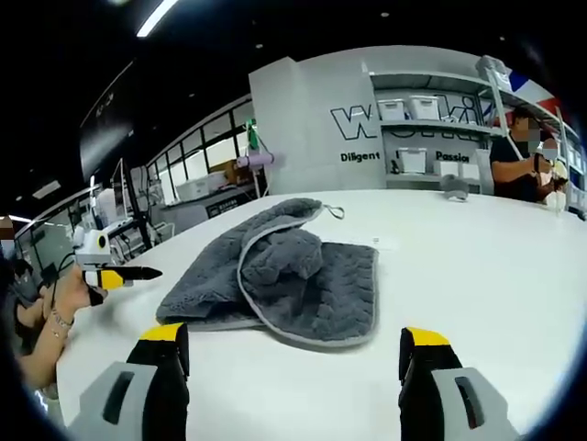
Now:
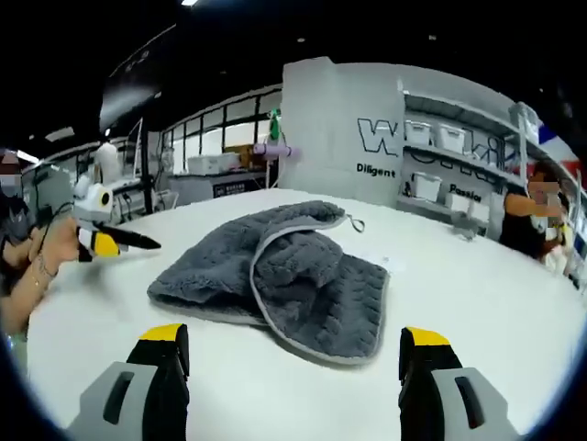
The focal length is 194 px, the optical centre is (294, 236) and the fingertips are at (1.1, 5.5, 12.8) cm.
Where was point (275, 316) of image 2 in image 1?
[269, 314]
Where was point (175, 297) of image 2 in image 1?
[179, 316]
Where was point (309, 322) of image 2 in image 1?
[302, 314]
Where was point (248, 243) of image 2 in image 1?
[235, 254]
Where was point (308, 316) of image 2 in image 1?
[301, 308]
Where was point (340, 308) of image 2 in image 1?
[331, 294]
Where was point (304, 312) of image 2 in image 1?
[296, 305]
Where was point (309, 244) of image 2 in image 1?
[286, 241]
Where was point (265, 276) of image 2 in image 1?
[252, 279]
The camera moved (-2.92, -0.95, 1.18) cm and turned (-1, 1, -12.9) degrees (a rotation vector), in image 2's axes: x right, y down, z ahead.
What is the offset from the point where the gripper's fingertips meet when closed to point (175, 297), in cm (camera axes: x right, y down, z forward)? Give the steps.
Same point in image 1: (179, 316)
Lens distortion: too large to triangulate
Depth by eye ≈ 20.5 cm
Right of the camera ≈ -15.1 cm
Down from the camera ≈ 7.7 cm
From the fingertips = (right, down, depth) - fingertips = (-15.1, 7.7, 20.5) - (1.1, 5.5, 12.8) = (-16.2, 2.2, 7.7) cm
Between the fingers? no
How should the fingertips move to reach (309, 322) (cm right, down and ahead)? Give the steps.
Same point in image 1: (302, 314)
Lens distortion: small
Corrected for the turn = (302, 314) rotated by (1, -1, 12.9) degrees = (281, 310)
Disparity in x = 281 - 309 = -28 px
Pixels from centre = 281 - 294 = -13 px
Depth = (focal length · move right - pixels from centre · move ahead) / disparity = (194 · (-2.92) - (-13) · 1.18) / (-28) = (-566.48 - (-15.34)) / (-28) = -551.14 / (-28) = 19.7 cm
Right of the camera ≈ 1.6 cm
Down from the camera ≈ 9.4 cm
From the fingertips = (right, down, depth) - fingertips = (1.6, 9.4, 19.7) - (1.1, 5.5, 12.8) = (0.5, 3.9, 6.9) cm
Between the fingers? no
